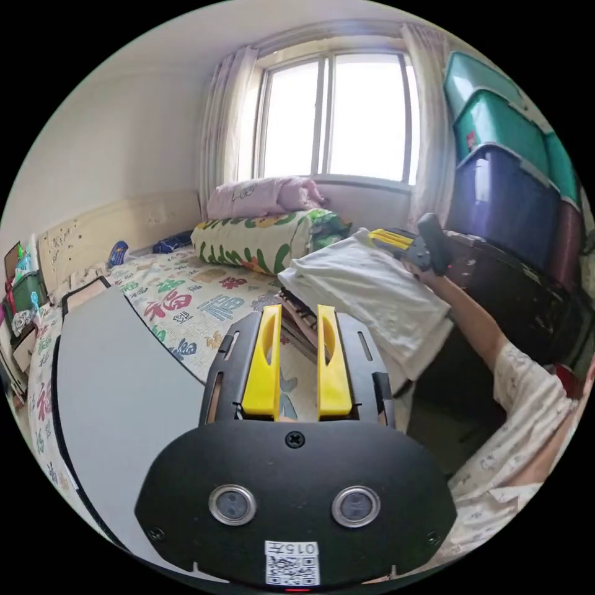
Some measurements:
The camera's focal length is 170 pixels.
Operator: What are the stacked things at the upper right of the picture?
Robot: Plastic storage bins
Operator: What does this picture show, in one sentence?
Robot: It shows a bedroom seen from behind a black and yellow gripper, with a person's arm reaching toward white cloth by a bed.
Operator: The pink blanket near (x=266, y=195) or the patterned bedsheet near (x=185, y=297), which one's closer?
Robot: The patterned bedsheet
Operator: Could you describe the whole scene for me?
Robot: A black gripper with yellow fingers points toward a bed with a patterned sheet, where a grey board, white cloth and rolled bedding lie. A bright window with pale curtains is behind the bed, and storage bins are stacked on the right. A person's arm reaches in from the right, with another yellow and black gripper by the hand.
